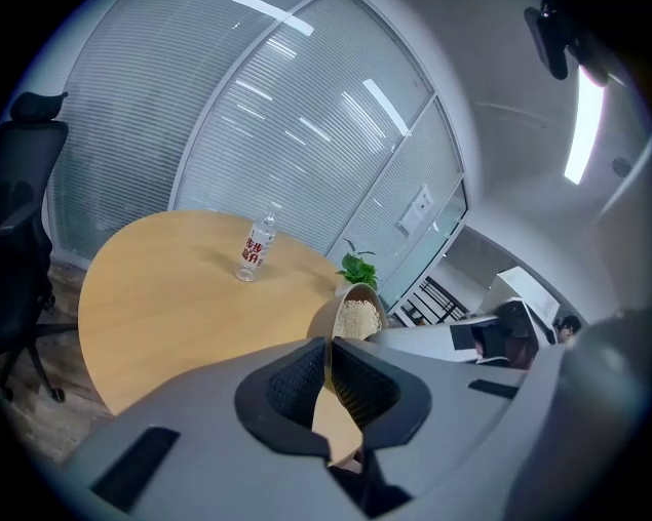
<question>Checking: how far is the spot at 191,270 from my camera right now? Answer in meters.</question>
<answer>0.319 m</answer>
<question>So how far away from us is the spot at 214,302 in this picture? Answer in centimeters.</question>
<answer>29.5 cm</answer>
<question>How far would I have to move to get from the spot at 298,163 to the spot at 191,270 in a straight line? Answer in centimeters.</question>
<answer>76.4 cm</answer>
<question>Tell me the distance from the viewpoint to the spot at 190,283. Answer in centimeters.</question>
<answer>28.9 cm</answer>
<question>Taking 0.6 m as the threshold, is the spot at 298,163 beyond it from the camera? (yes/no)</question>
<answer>yes</answer>
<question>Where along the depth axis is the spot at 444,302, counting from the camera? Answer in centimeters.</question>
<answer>234.3 cm</answer>
